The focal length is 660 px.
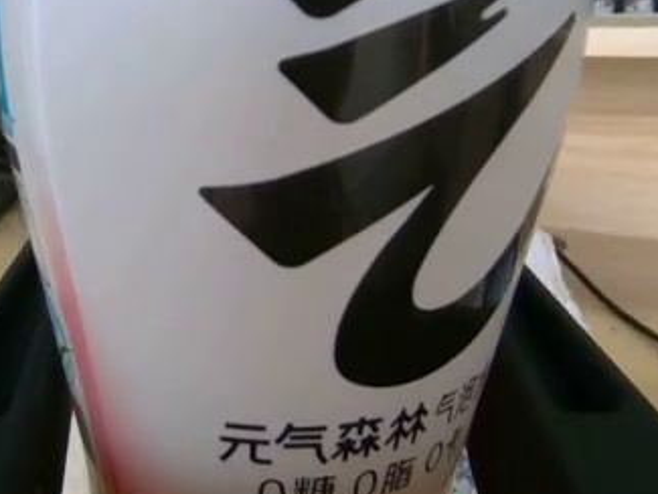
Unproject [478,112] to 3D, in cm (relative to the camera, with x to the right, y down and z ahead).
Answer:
(1.4, -1.3, 6.5)

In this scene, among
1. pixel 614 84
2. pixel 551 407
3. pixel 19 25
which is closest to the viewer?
pixel 19 25

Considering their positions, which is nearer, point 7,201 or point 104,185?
point 104,185

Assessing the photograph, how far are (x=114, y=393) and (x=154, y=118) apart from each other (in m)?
0.035

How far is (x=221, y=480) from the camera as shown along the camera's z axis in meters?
0.078

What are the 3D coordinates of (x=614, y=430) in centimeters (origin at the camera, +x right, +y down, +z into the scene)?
(3.2, 2.1, 8.4)

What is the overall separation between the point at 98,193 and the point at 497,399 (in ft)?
0.205

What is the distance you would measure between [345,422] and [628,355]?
1.294ft

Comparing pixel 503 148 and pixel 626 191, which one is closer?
pixel 503 148

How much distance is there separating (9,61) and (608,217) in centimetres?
59.0

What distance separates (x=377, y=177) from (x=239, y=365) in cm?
2.5

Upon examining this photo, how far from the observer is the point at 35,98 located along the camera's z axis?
0.058m

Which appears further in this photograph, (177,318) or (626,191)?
(626,191)

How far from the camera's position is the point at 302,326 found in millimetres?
69

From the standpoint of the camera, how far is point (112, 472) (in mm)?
83

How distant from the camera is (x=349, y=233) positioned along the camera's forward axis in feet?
0.215

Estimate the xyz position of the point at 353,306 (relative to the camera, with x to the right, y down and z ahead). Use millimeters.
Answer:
(2, 6, 70)

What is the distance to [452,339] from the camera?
0.078m

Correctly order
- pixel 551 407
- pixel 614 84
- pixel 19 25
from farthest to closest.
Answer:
pixel 614 84
pixel 551 407
pixel 19 25

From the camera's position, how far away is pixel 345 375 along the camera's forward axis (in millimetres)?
73

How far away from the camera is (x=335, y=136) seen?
6.0cm

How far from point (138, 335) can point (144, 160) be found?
0.067 feet

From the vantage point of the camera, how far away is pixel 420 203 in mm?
67
